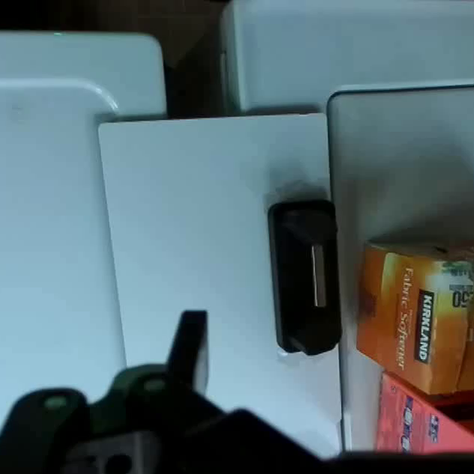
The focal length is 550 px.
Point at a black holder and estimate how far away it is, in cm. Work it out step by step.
Location: (303, 276)
Edges: (301, 200), (308, 355)
Span in pixels = √((308 - 301)² + (355 - 200)²) = 155 px
Real span ≈ 13.6 cm
Depth = focal length · real span / span in pixels = 550 · 13.6 / 155 = 48.3 cm
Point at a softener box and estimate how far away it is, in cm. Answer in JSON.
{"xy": [417, 323], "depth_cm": 44.2}
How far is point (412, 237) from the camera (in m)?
0.543
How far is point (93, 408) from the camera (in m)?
0.114
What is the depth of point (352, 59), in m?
0.499
